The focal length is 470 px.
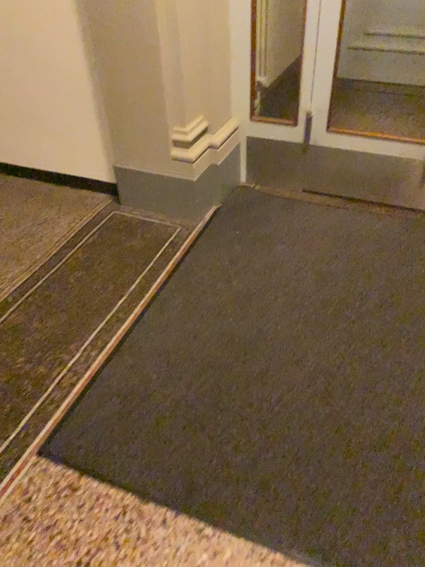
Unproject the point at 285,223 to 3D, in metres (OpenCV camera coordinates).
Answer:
(0.43, -0.31, 2.73)

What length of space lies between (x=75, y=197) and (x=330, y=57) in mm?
1724

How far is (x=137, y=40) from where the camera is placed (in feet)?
7.43

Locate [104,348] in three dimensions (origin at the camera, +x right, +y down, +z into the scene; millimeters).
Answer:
(-464, 303, 2033)

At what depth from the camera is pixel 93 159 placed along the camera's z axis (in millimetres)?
2879

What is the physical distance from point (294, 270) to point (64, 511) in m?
1.48

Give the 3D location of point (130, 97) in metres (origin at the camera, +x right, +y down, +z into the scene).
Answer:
(-0.42, -0.93, 2.44)

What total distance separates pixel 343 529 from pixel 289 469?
0.78ft

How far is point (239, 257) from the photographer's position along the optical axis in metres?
2.49

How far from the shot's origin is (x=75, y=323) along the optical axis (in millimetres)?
2156

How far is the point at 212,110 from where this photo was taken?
2.65 m

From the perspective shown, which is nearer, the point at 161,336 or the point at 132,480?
the point at 132,480

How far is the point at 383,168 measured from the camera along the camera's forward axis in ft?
8.95

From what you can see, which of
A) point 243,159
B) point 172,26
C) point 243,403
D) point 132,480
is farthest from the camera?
point 243,159

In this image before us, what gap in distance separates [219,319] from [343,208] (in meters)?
1.19

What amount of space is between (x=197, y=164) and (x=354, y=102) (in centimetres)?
239

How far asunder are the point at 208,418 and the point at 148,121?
1550 millimetres

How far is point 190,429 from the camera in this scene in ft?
5.62

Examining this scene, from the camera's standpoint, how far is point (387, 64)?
442 centimetres

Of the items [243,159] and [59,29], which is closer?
[59,29]

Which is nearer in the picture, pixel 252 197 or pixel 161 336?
pixel 161 336

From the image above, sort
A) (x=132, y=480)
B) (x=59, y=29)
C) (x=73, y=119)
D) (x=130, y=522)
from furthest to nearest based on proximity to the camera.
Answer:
1. (x=73, y=119)
2. (x=59, y=29)
3. (x=132, y=480)
4. (x=130, y=522)

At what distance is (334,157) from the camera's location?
282 centimetres
